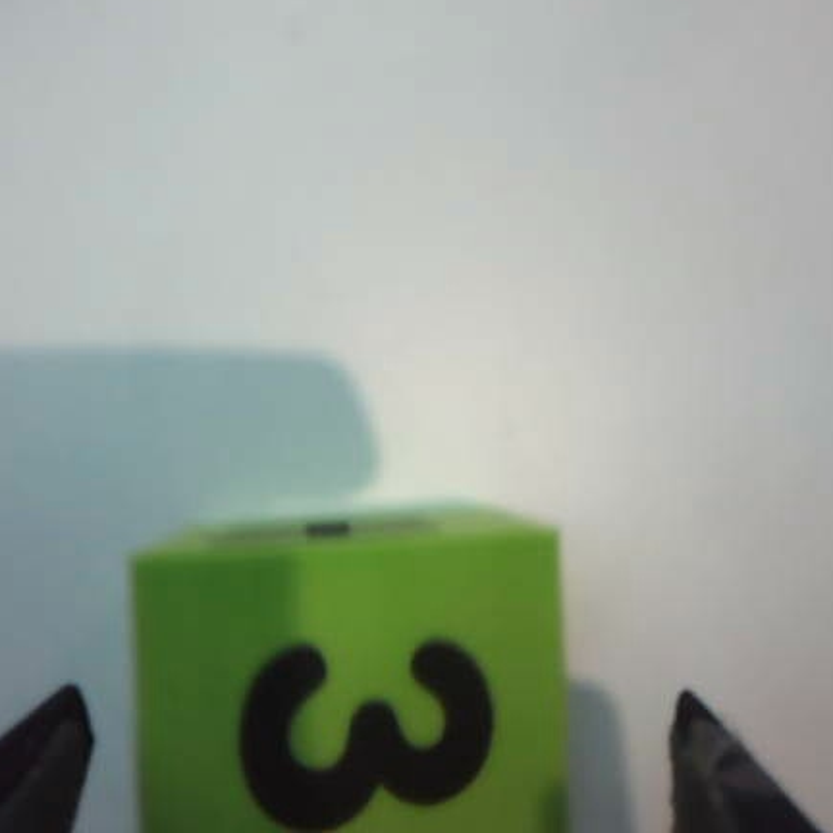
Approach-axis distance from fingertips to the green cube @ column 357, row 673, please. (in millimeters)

roughly 9 mm

